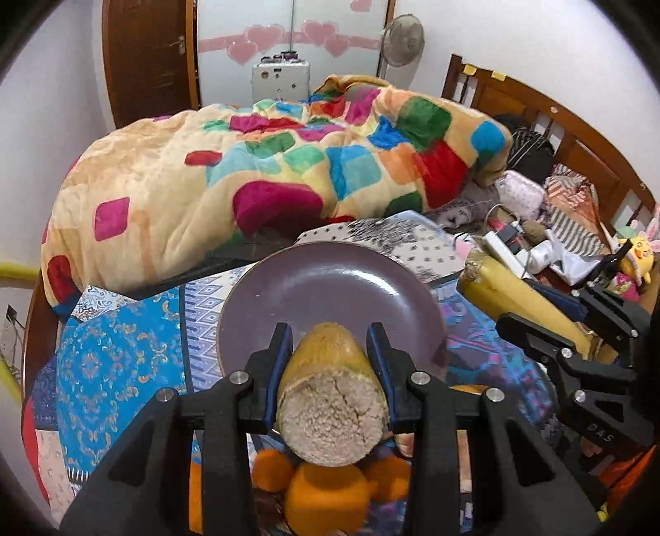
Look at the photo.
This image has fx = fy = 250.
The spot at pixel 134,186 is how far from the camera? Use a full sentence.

The distance between the lens and the spot at pixel 134,186 is 379 mm.

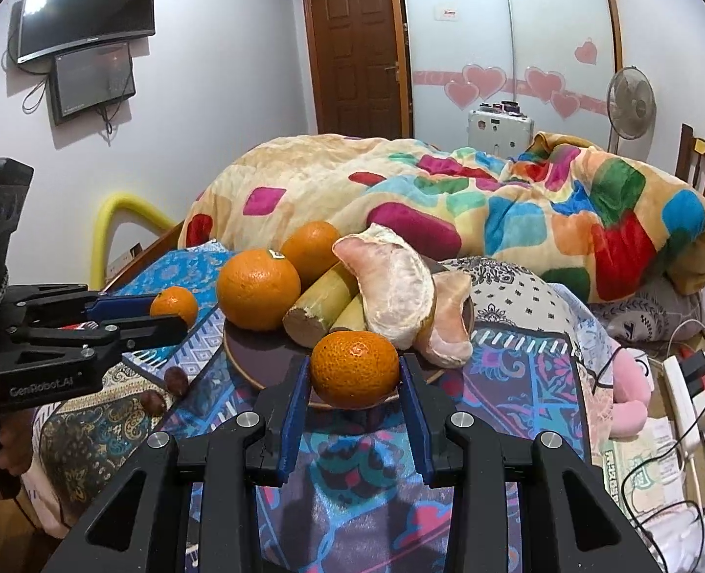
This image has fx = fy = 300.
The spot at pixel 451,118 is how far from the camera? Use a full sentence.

The distance between the lens and the spot at pixel 451,118 is 1686 mm.

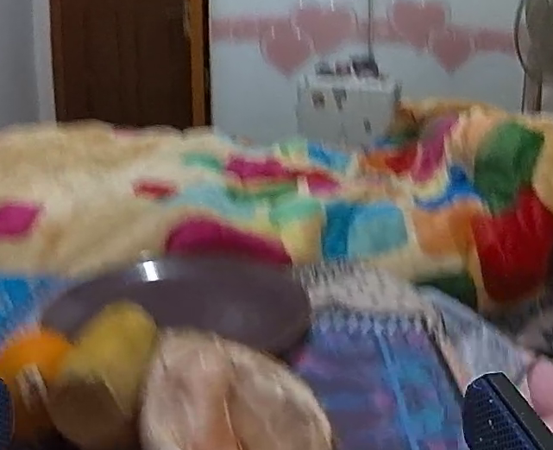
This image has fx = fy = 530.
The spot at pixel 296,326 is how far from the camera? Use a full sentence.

The distance between the lens and the spot at pixel 296,326 is 339 mm.

